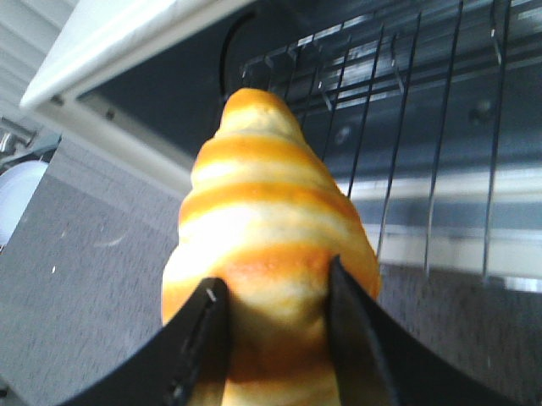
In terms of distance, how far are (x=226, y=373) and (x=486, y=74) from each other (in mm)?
254

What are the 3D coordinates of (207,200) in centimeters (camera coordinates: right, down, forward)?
(-1.7, 0.2, 11.2)

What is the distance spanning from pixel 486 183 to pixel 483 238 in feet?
0.10

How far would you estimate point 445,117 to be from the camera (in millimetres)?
257

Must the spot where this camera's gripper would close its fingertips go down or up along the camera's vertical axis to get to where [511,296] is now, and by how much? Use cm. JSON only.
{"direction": "down", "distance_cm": 2.2}

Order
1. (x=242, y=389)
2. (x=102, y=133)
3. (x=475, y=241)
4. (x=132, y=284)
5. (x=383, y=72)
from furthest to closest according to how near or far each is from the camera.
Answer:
1. (x=132, y=284)
2. (x=383, y=72)
3. (x=102, y=133)
4. (x=475, y=241)
5. (x=242, y=389)

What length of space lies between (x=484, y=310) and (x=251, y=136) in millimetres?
173

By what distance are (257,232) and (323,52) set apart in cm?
27.5

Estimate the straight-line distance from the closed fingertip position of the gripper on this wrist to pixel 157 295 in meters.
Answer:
0.34

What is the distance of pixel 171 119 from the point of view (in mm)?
301

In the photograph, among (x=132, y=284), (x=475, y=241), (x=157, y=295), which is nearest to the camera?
(x=475, y=241)

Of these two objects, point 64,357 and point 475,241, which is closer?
point 475,241

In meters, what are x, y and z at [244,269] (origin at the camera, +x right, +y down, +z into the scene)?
(-0.006, 0.018, 0.097)

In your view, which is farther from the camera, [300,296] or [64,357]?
[64,357]

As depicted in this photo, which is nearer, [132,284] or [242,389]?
[242,389]

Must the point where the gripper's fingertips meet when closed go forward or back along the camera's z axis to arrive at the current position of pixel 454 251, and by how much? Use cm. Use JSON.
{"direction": "forward", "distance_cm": 9.4}

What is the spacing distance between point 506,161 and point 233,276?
180 mm

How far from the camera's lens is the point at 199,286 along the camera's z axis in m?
0.09

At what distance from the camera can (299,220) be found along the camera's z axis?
4.24 inches

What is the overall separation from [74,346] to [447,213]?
1.460 feet

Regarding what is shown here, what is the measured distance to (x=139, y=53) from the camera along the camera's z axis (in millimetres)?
192

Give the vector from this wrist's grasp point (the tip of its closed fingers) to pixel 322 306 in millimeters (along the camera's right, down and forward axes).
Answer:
(9, -6, -20)

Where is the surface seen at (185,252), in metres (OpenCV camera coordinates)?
(-0.022, 0.016, 0.110)

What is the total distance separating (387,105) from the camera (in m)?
0.30

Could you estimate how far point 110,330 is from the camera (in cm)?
45.0

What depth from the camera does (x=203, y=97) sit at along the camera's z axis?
1.049 ft

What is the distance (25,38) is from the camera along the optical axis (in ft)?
2.46
